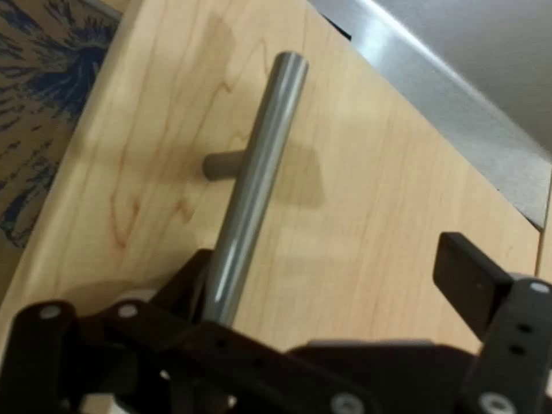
[INFO] the brown box seen at [6, 127] range from camera: 18 cm
[INFO] camera-to-spot at pixel [50, 22] distance: 19 cm
[INFO] closer one (the spot at pixel [472, 69], the spot at pixel [383, 360]): the spot at pixel [383, 360]
[INFO] the spot at pixel [226, 364] depth: 9 cm
